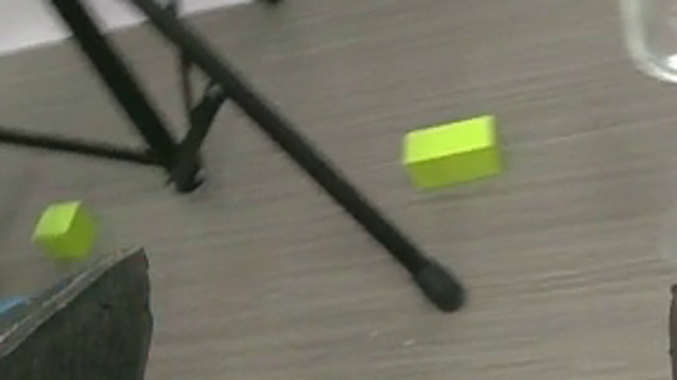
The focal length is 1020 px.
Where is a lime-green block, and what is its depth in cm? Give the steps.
Pixel: (454, 149)
Endpoints: (404, 164), (496, 144)
Size in pixels = sqrt((496 - 404)^2 + (164 - 144)^2) = 94 px
Physical size: about 5.3 cm
Depth = focal length * physical size / size in pixels = 1020 * 5.3 / 94 = 57.5 cm
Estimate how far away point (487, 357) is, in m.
0.495
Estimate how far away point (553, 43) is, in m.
0.641
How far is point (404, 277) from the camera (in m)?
0.546
